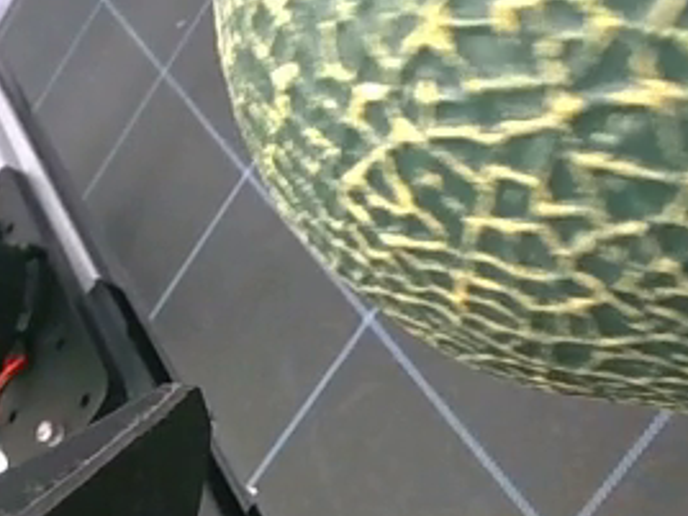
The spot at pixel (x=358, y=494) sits 11.8 in from the camera.
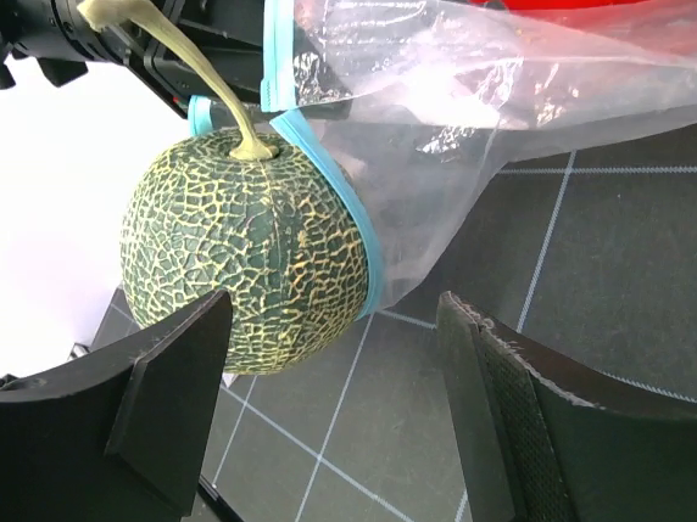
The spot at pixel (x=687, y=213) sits 8.8 in from the camera.
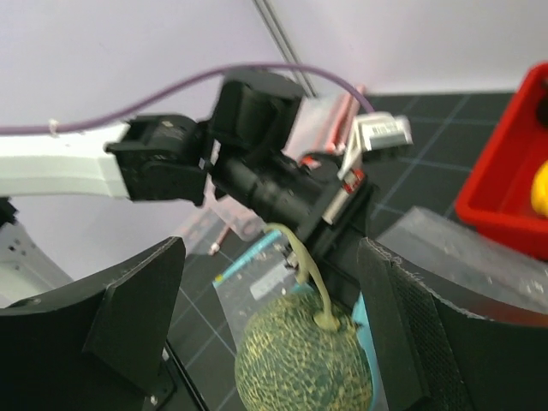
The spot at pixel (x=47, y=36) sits 24.8 in from the camera.
